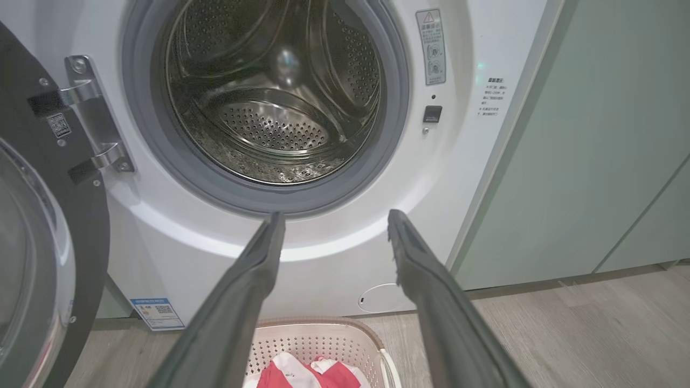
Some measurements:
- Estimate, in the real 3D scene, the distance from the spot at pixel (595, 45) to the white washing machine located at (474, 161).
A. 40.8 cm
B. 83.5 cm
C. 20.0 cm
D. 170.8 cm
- C
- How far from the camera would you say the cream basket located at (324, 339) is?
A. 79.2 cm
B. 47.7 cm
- B
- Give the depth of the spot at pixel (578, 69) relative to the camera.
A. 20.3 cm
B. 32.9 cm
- B
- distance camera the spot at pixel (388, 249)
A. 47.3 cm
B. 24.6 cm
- A
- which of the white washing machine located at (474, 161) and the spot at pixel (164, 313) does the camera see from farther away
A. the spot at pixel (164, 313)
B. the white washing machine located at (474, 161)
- A
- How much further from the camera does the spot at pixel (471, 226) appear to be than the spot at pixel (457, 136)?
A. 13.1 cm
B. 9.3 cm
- A
